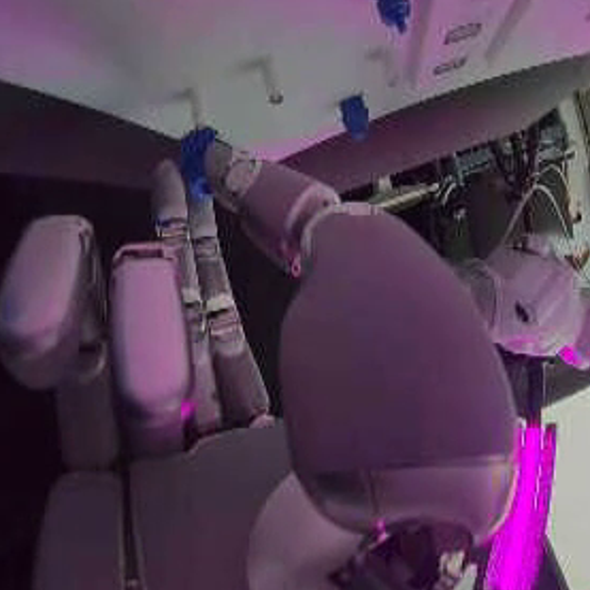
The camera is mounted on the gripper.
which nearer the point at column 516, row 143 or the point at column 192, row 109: The point at column 192, row 109
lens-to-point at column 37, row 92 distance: 7.9 cm
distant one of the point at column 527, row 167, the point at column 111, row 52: The point at column 527, row 167
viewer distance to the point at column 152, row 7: 7.1 cm
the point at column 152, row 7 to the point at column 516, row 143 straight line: 84.0 cm
